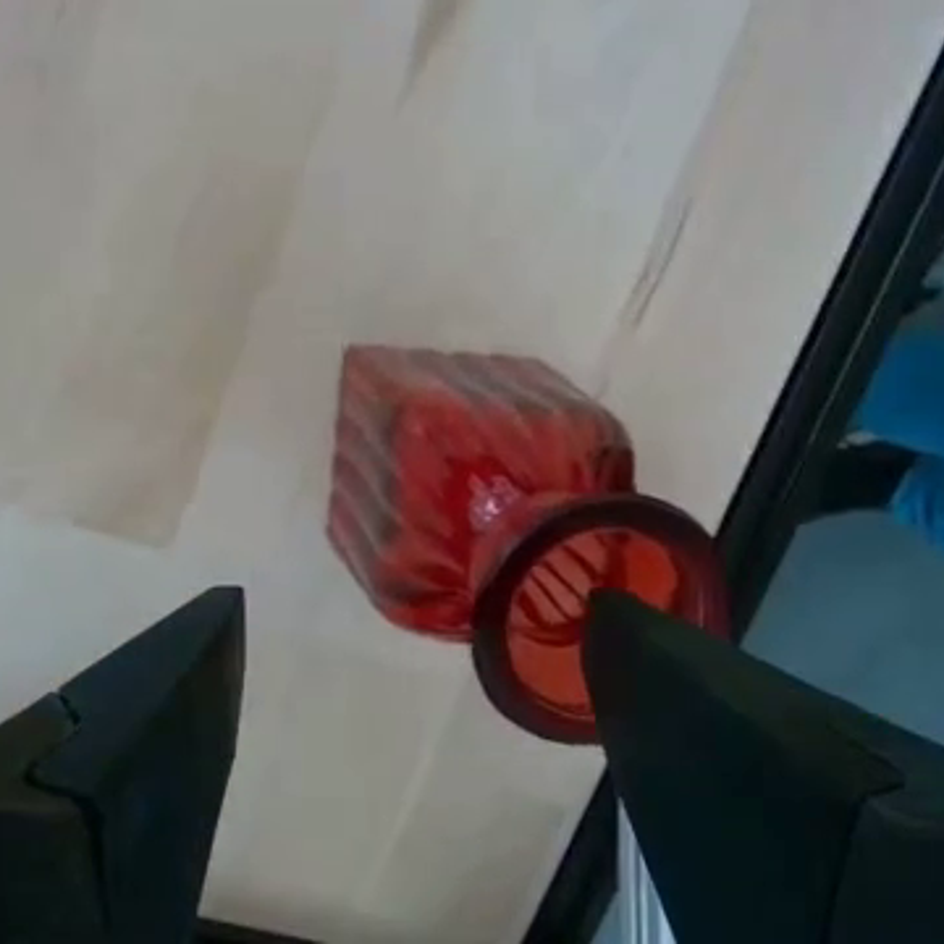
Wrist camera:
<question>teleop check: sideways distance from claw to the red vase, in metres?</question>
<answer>right: 0.013 m</answer>
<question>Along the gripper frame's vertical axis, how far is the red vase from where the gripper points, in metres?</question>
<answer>up: 0.007 m</answer>
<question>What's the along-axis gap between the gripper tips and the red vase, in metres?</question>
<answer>0.009 m</answer>
